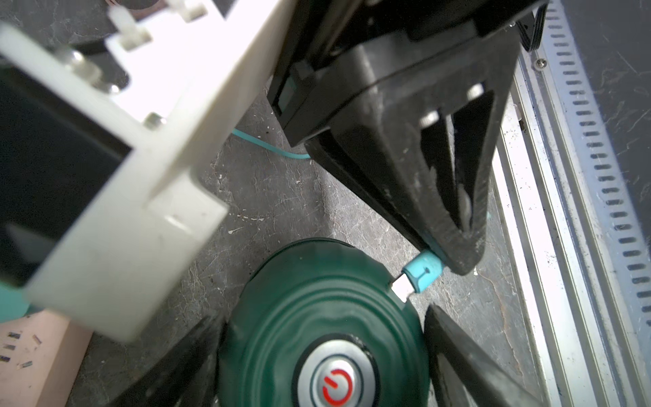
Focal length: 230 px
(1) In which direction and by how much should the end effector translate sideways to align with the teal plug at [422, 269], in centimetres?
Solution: 3.8 cm to the right.
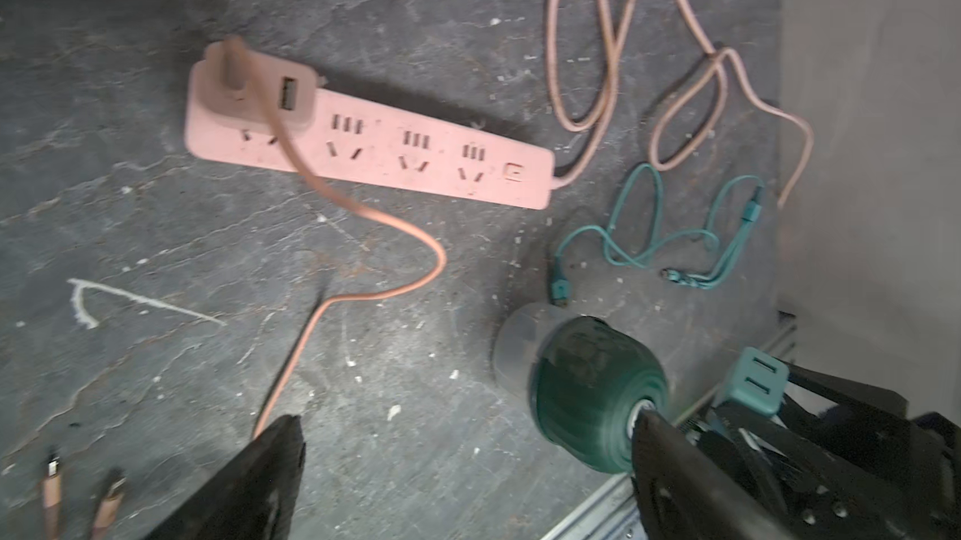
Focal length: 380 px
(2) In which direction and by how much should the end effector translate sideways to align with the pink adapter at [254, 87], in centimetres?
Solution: 8.3 cm to the left.
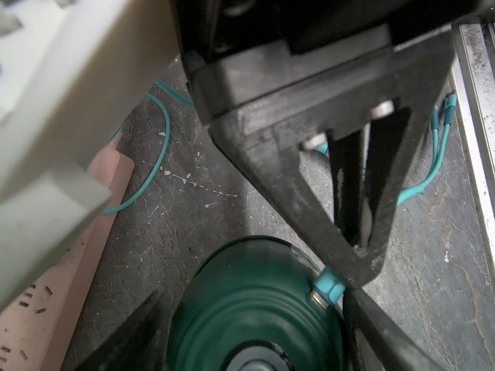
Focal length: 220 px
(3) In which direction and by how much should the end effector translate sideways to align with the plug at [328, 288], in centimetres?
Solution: 2.6 cm to the right.
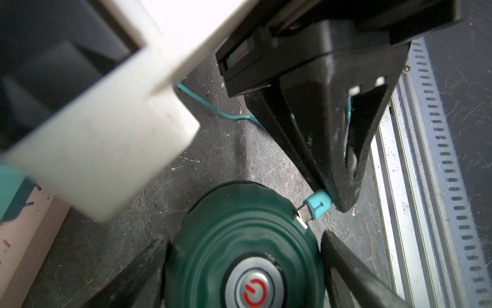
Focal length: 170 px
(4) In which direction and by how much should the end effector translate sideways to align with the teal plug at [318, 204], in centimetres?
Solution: 3.8 cm to the right.
